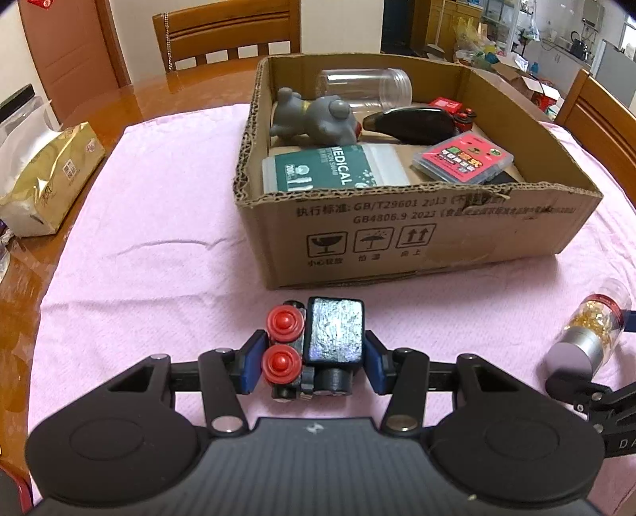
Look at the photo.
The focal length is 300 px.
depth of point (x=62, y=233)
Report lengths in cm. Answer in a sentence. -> The distance from the camera to point (x=62, y=233) is 21.7 cm.
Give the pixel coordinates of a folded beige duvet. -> I can't see the folded beige duvet here.
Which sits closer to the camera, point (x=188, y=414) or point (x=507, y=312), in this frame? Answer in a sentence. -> Depth-wise, of point (x=188, y=414) and point (x=507, y=312), the nearer is point (x=188, y=414).
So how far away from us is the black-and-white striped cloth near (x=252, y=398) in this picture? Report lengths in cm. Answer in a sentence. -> This photo doesn't show any black-and-white striped cloth.
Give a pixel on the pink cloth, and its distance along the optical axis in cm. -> (x=158, y=237), 20.7 cm
